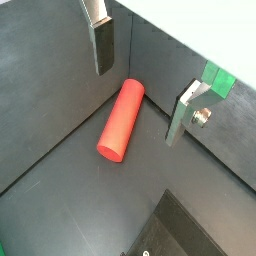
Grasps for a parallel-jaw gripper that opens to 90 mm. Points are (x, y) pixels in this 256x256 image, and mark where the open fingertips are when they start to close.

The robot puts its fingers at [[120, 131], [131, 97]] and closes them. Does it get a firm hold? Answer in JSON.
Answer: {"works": false, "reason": "too_narrow"}

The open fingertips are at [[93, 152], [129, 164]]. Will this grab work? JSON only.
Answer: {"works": false, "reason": "off_balance"}

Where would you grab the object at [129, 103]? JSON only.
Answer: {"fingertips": [[108, 114], [139, 126]]}

